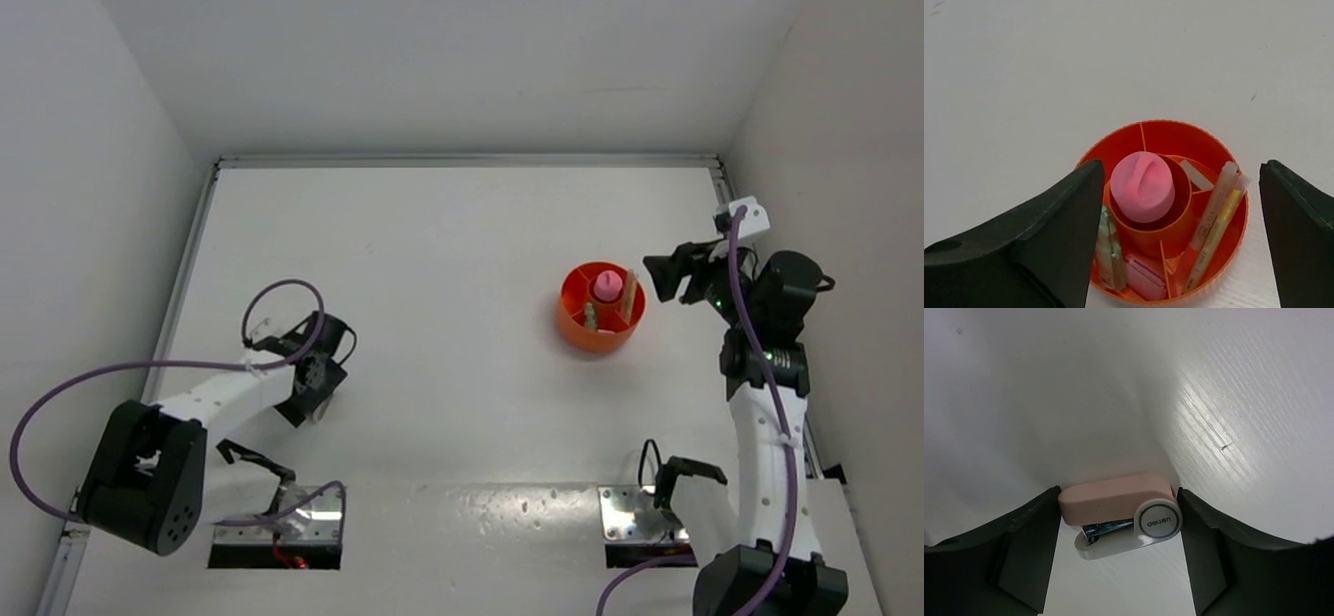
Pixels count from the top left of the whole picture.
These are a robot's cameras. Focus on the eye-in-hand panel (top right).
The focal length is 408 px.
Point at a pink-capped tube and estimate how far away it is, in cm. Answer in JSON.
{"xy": [1142, 186], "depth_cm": 26.4}
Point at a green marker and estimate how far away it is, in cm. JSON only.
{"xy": [1109, 250], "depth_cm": 32.0}
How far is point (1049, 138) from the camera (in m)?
0.463
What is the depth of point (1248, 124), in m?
0.459
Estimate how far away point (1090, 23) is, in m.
0.551
